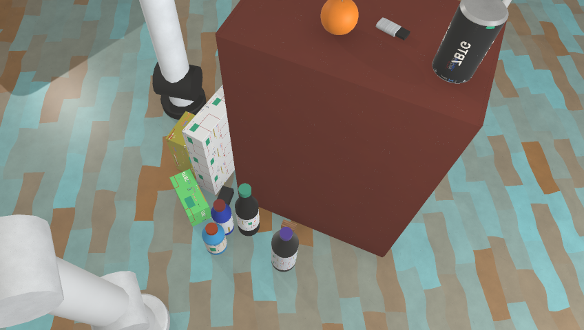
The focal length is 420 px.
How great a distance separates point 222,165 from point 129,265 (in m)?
0.359

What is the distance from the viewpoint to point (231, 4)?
1.645 m

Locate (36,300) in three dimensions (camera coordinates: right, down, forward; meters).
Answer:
(-0.333, 0.177, 0.545)

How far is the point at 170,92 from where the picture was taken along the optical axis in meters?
1.261

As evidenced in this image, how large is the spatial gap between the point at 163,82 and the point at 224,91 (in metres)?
0.517

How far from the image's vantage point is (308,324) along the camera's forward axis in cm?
105.5

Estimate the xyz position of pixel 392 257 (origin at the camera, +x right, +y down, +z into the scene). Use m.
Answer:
(0.278, 0.256, 1.153)

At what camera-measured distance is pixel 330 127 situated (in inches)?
30.11

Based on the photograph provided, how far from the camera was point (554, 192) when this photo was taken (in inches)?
50.49

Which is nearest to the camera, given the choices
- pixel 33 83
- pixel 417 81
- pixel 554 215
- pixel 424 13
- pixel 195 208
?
pixel 417 81

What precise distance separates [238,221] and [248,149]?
233mm

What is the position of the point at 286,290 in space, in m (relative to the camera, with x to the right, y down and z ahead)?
(-0.015, 0.329, 1.095)

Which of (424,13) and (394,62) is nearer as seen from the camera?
(394,62)

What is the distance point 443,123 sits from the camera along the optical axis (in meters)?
0.642

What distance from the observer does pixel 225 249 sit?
3.735ft

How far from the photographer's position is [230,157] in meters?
1.189

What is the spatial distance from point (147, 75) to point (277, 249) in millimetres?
825

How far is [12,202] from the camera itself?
1.183 meters

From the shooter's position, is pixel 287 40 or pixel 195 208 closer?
pixel 287 40

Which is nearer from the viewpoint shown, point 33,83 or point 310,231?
point 310,231

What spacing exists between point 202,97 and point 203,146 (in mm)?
410

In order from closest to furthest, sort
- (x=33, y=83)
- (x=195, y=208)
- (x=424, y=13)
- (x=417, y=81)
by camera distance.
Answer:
(x=417, y=81)
(x=424, y=13)
(x=195, y=208)
(x=33, y=83)

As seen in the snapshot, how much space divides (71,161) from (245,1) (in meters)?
0.832
